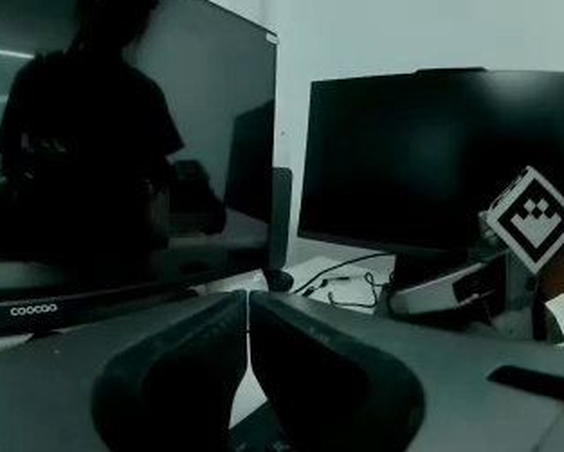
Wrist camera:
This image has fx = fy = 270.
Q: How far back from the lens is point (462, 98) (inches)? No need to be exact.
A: It's 16 in away.
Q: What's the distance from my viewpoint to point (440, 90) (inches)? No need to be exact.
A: I'd say 17 in.
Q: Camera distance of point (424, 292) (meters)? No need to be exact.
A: Close to 0.25 m.
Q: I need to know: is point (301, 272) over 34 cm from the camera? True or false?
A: True.
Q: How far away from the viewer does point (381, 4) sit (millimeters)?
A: Roughly 663 mm from the viewpoint.
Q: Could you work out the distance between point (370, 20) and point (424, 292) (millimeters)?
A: 834 mm
